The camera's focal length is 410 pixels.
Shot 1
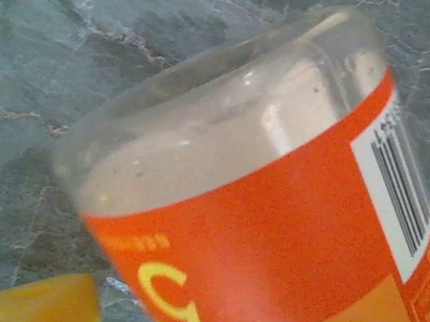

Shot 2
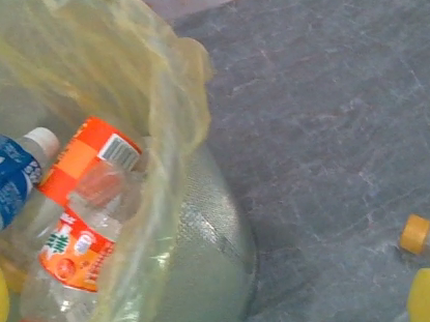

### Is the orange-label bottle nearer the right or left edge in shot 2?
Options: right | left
left

